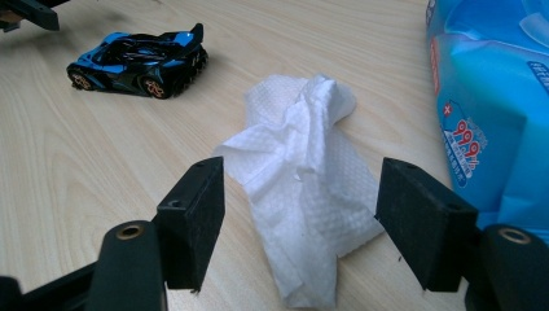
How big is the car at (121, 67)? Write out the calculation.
Real size ≈ 13.2 cm
Opposite edges: (68, 73), (207, 58)
Size in the image = √((207 − 68)² + (73 − 58)²) = 140 px
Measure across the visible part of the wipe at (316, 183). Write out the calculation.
Real size ≈ 7.1 cm
Opposite edges: (252, 214), (364, 162)
Size in the image = √((364 − 252)² + (214 − 162)²) = 123 px
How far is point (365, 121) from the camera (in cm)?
18.6
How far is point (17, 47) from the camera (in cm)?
37.8
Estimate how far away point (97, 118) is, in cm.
24.0
